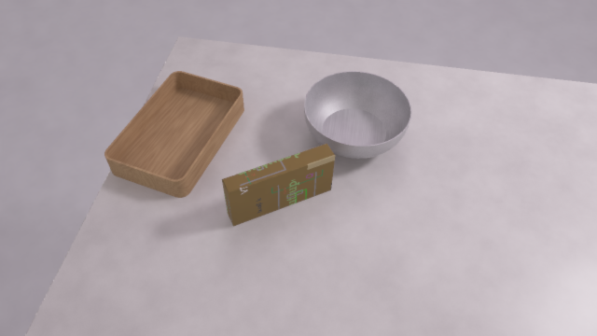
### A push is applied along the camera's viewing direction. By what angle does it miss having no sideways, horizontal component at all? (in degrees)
39

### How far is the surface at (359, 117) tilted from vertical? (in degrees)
90

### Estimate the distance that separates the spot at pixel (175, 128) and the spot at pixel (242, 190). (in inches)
6.9

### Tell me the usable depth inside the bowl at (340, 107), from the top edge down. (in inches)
1.7

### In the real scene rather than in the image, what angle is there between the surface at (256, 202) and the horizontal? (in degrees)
90

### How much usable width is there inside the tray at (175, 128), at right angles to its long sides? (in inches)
3.8

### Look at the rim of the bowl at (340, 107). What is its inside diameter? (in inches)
4.8

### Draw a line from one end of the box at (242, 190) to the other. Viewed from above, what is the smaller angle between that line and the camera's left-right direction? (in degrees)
25

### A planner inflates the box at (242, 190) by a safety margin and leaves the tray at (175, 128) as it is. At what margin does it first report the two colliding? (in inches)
2.0

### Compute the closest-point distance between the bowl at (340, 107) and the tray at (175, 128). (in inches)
3.3

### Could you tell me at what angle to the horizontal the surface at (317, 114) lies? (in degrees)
45

